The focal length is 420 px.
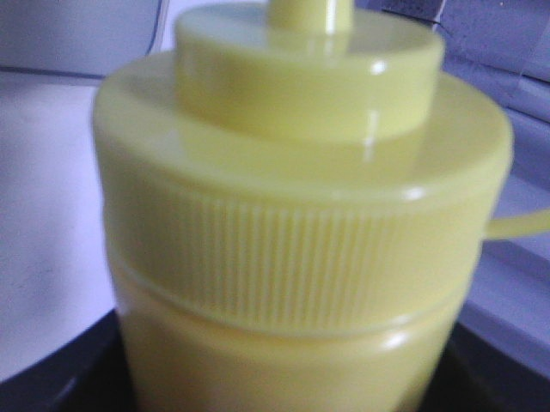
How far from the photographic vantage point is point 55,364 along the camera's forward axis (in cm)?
6.2

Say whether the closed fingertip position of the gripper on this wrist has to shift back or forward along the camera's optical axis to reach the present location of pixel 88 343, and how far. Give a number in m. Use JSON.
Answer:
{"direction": "back", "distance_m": 0.050}

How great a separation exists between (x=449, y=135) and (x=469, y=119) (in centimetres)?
3.9

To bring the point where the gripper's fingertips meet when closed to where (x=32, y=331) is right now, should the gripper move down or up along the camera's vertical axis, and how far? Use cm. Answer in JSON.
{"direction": "down", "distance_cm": 4.0}

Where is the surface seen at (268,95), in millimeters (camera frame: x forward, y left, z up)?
(55, 1, 13)

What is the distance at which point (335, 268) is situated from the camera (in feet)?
0.168

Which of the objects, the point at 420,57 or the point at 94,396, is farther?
the point at 420,57

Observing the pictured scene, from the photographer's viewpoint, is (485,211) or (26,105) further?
(26,105)

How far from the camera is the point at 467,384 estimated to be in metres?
0.062

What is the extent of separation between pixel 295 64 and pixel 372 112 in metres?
0.014

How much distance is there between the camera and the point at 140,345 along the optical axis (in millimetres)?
64

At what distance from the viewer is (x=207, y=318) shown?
56mm

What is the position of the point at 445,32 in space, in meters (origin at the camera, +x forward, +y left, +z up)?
(0.287, -0.116, 0.110)

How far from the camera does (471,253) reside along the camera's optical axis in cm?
7.8

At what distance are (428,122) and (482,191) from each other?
0.016m

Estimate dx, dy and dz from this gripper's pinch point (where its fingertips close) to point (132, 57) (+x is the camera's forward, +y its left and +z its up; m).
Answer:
(0.054, 0.059, 0.087)

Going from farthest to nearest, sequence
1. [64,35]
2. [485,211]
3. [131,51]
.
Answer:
[131,51] → [64,35] → [485,211]

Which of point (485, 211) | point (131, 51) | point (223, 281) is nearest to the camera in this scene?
point (223, 281)

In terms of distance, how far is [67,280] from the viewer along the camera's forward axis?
0.760ft

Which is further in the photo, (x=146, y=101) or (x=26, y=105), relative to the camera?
(x=26, y=105)

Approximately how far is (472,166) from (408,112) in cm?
1.4

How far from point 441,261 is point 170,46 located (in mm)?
158

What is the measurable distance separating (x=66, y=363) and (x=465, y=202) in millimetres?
64

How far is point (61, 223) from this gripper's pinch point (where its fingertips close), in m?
0.147

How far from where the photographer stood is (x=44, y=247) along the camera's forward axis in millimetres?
210

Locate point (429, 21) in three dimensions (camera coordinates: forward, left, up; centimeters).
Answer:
(26.4, -9.7, 10.8)

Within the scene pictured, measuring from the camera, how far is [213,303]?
55 millimetres
